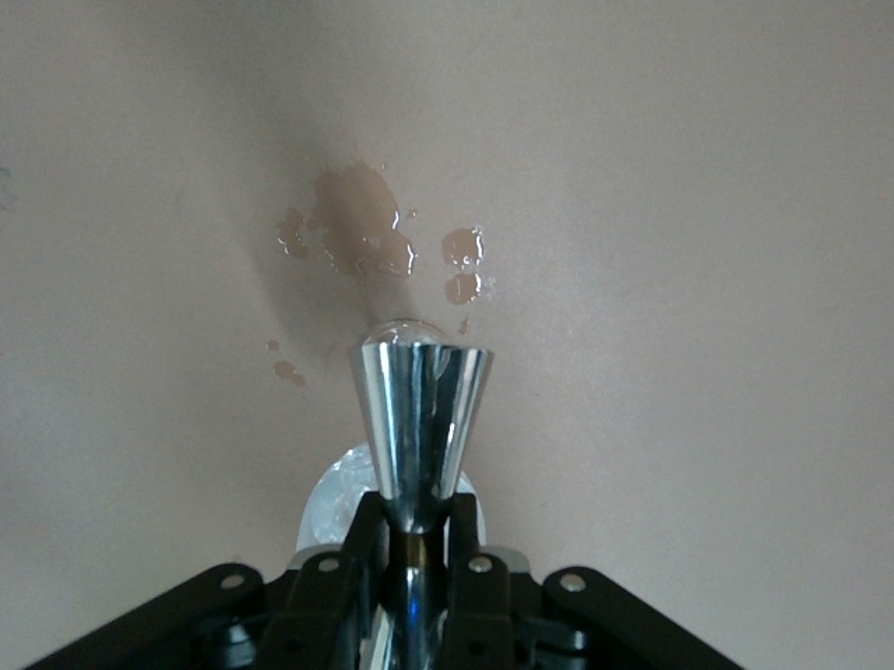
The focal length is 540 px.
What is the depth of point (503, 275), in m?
0.33
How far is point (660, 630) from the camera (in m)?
0.10
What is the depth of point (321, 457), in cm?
38.2
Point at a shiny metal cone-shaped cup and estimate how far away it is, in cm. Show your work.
Pixel: (421, 390)
Endpoints: (394, 529), (423, 343)
Size in the image = sqrt((423 - 394)^2 + (529 - 343)^2) = 188 px
Physical size ≈ 5.1 cm
Distance from the camera = focal length * physical size / size in the image = 540 * 5.1 / 188 = 14.6 cm
